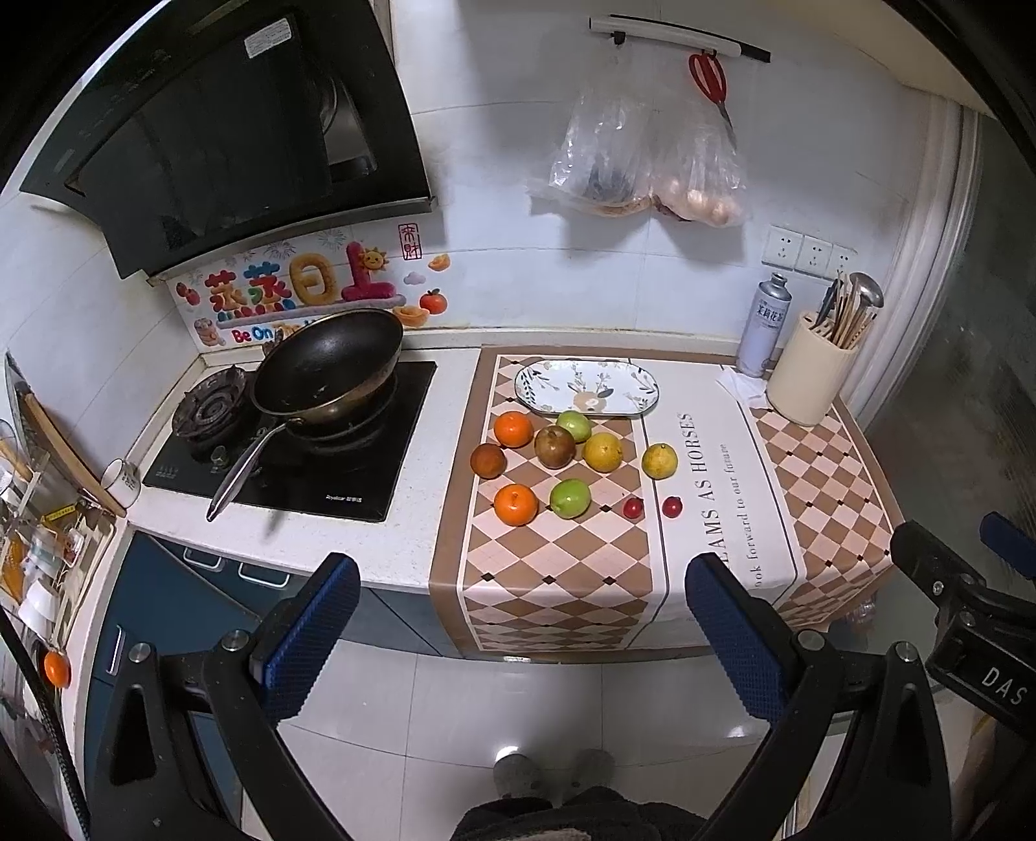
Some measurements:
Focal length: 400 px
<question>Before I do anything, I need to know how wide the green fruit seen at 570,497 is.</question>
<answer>about 59 millimeters</answer>
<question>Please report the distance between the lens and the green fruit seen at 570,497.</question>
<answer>about 554 millimeters</answer>
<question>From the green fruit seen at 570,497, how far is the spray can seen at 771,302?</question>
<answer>about 578 millimeters</answer>
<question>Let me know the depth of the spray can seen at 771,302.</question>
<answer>about 653 millimeters</answer>
